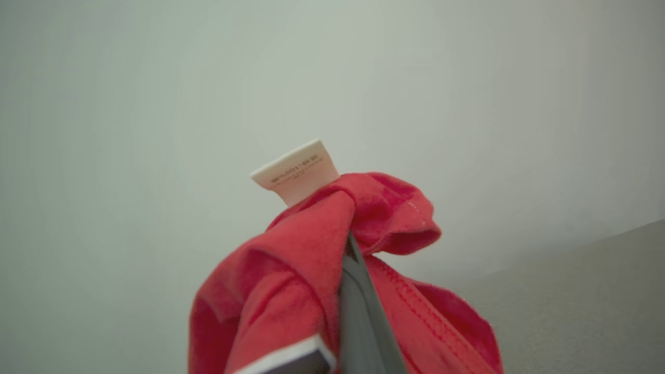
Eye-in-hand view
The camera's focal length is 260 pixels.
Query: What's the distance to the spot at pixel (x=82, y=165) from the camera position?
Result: 0.604 m
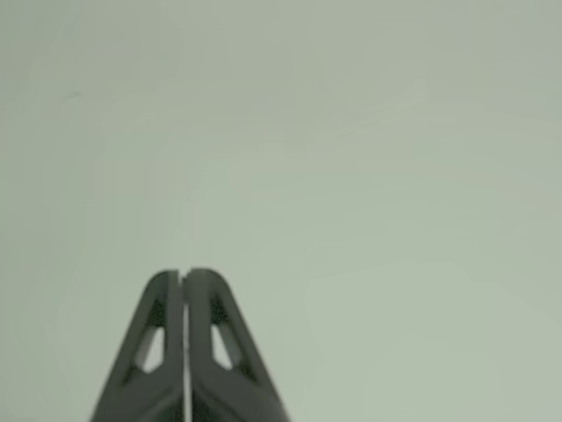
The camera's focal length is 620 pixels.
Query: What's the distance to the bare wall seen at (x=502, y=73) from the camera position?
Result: 0.661 m
